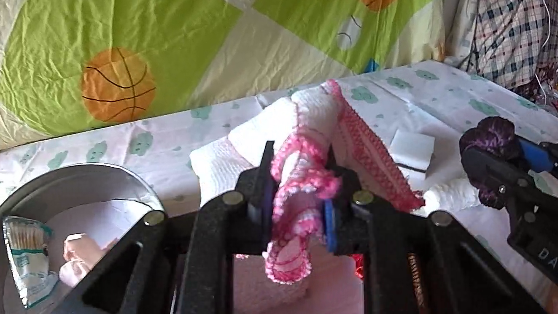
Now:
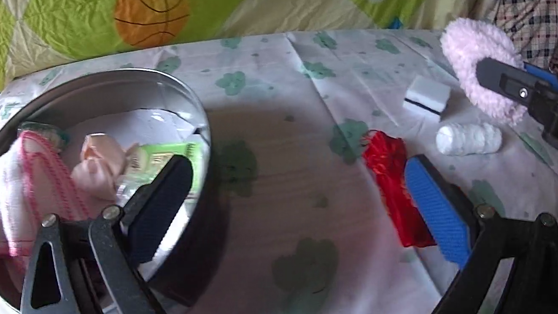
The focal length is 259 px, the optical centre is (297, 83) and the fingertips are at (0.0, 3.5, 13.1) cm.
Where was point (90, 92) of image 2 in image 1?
[64, 184]
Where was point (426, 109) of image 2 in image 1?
[409, 169]
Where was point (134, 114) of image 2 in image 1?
[110, 204]
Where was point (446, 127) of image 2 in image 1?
[431, 190]
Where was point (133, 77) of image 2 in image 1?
[100, 172]
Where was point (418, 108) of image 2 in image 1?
[401, 168]
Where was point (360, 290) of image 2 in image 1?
out of view
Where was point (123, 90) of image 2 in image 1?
[95, 182]
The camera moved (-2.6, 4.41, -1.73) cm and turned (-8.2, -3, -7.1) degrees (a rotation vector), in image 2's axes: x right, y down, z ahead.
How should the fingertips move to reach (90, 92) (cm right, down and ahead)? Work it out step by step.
In image 1: (64, 184)
Lens distortion: too large to triangulate
Estimated depth ~ 23.5 cm
Right of the camera ~ -24.7 cm
Down from the camera ~ 1.1 cm
From the fingertips = (right, down, depth) - fingertips = (-24.7, 1.1, 23.5) - (0.0, 3.5, 13.1) = (-24.7, -2.4, 10.4) cm
Is that point where the fingertips would close? no
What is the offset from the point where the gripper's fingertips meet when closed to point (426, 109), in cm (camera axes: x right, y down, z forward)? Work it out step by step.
In image 1: (409, 169)
Lens distortion: too large to triangulate
Estimated depth ~ 28.7 cm
Right of the camera ~ 15.7 cm
Down from the camera ~ 3.2 cm
From the fingertips = (right, down, depth) - fingertips = (15.7, 3.2, 28.7) - (0.0, 3.5, 13.1) = (15.7, -0.3, 15.6) cm
Is that point where the fingertips would close? no
